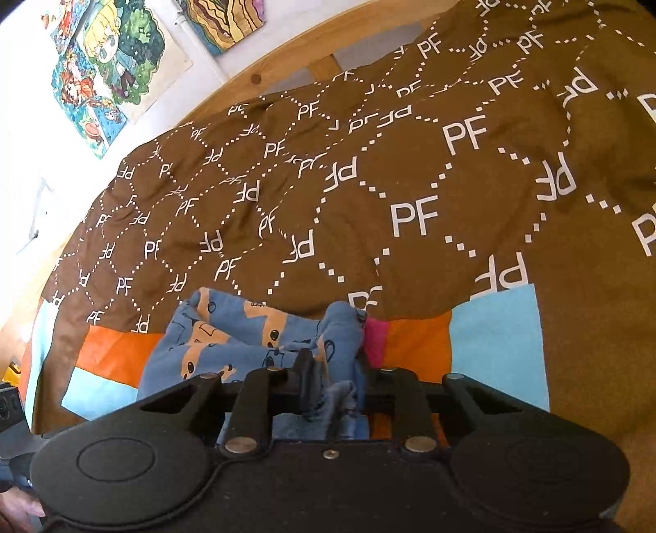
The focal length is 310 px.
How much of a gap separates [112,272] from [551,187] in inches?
19.69

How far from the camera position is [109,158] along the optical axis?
0.683 meters

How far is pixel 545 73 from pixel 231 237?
347mm

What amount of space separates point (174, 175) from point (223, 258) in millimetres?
218

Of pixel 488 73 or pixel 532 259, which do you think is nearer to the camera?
pixel 532 259

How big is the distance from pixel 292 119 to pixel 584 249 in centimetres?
38.8

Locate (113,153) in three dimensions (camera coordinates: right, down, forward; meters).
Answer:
(-0.636, -0.377, 0.666)

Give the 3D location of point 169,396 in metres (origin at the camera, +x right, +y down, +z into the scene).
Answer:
(-0.047, 0.032, 0.075)

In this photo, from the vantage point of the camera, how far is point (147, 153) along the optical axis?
0.452 m

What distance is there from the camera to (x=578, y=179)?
124mm

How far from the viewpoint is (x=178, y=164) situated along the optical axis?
41.6 centimetres

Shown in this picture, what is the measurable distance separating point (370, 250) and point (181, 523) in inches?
7.31

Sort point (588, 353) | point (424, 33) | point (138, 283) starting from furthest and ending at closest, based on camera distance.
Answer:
point (138, 283) > point (424, 33) > point (588, 353)

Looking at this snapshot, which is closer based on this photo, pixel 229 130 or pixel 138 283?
pixel 138 283

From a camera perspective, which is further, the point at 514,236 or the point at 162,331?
the point at 162,331

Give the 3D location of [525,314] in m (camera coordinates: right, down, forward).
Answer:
(0.092, 0.015, 0.125)

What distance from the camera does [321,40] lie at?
35.4 centimetres

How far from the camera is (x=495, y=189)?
165 mm

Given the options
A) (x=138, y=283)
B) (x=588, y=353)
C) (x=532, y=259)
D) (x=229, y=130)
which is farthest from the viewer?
(x=229, y=130)

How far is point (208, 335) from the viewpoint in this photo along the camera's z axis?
0.214m

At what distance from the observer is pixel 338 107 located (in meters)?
0.358

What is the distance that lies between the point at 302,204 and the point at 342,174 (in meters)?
0.047

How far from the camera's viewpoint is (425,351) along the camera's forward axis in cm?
15.1
